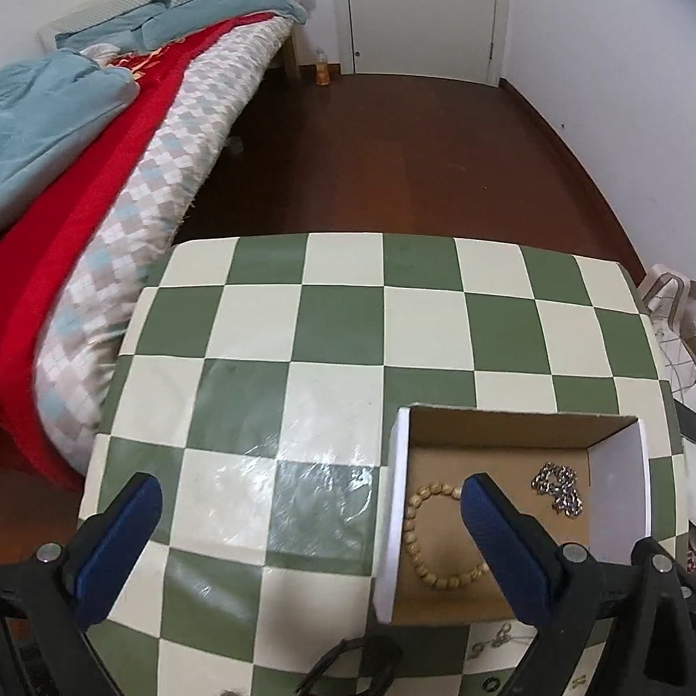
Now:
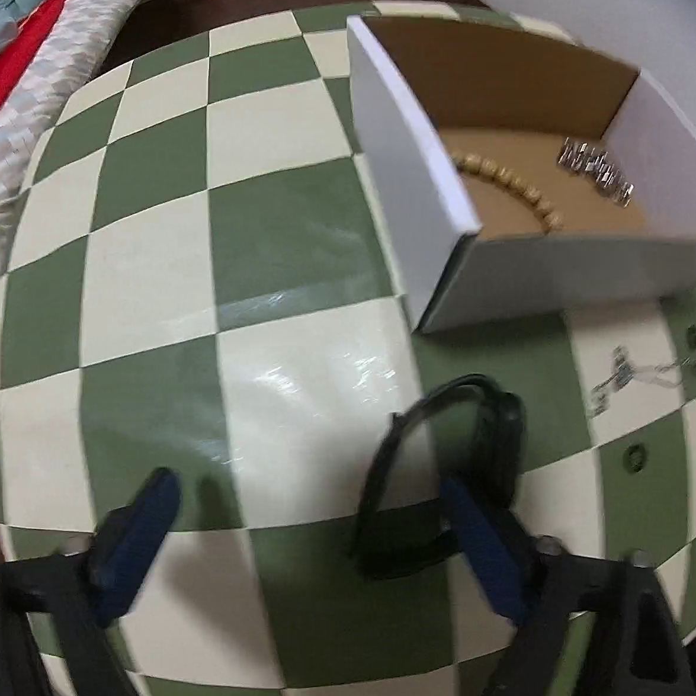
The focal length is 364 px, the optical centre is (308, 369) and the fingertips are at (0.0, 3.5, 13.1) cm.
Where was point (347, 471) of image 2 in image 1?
[311, 654]
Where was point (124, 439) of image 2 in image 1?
[192, 601]
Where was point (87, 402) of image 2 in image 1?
[170, 572]
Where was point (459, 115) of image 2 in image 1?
[464, 444]
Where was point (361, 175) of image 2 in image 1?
[379, 484]
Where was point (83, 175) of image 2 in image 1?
[182, 386]
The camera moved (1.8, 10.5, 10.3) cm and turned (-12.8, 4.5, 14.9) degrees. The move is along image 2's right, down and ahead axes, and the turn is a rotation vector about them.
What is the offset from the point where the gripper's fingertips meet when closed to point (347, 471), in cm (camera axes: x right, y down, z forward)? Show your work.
In image 1: (311, 654)
Lens distortion: too large to triangulate
Depth by eye ≈ 13.0 cm
Right of the camera ≈ 1.4 cm
Down from the camera ≈ 3.8 cm
Offset = (right, down, depth) − fingertips = (1.4, 3.8, 13.0) − (0.0, 3.5, 13.1) = (1.4, 0.3, -0.1) cm
Between the fingers? yes
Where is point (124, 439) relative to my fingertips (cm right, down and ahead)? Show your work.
In image 1: (192, 601)
Lens distortion: too large to triangulate
Depth by eye ≈ 14.2 cm
Right of the camera ≈ -8.1 cm
Down from the camera ≈ 3.1 cm
Offset = (right, down, depth) − fingertips = (-8.1, 3.1, 14.2) − (0.0, 3.5, 13.1) = (-8.1, -0.4, 1.1) cm
Between the fingers? no
